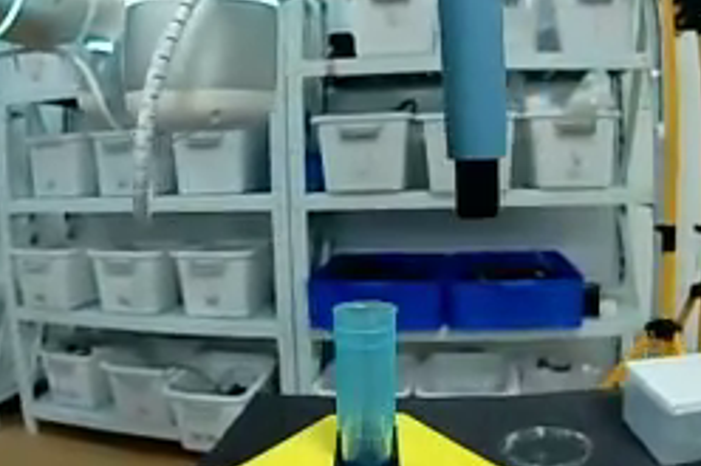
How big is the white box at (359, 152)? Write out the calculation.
Actual size: about 25.5 cm
Edge pixels: (320, 152), (405, 152)
Size in the image = 405 - 320 = 85 px
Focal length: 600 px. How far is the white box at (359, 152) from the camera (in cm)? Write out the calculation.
Depth = focal length * actual size / size in the image = 600 * 25.5 / 85 = 180.0 cm
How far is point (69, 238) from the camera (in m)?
2.481
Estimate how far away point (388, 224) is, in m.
2.387
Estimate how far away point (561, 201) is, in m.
1.716
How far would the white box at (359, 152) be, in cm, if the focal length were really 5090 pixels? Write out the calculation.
Depth = focal length * actual size / size in the image = 5090 * 25.5 / 85 = 1527.0 cm
